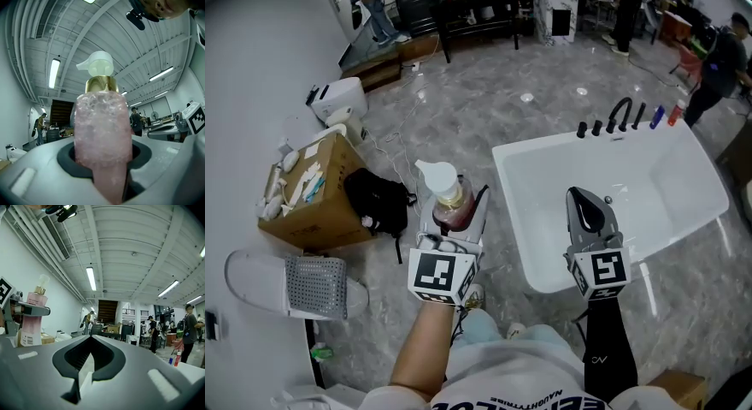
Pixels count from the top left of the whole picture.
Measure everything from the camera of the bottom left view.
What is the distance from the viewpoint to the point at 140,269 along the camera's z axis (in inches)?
63.36

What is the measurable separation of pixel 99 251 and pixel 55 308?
2.289m

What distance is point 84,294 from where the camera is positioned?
3533 mm

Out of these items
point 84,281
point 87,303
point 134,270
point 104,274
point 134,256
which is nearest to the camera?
point 134,256

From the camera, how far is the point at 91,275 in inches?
64.36

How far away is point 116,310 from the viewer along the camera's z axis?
4.151 m

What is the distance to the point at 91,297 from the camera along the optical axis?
3.836 m

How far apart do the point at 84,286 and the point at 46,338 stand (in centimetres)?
255.7

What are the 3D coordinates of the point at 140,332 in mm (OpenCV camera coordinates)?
(2149, 1347, 3051)

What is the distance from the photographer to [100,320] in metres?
4.425

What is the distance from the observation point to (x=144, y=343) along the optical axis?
2856 mm

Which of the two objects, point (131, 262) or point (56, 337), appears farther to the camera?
point (56, 337)

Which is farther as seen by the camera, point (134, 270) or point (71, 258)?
point (134, 270)

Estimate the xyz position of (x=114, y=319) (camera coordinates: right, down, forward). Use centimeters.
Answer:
(86.1, 87.8, 436.4)

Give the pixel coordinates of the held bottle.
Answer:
[31,325]

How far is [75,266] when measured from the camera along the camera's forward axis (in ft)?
5.358

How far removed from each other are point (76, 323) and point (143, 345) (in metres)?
4.082

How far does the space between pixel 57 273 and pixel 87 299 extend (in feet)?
6.936
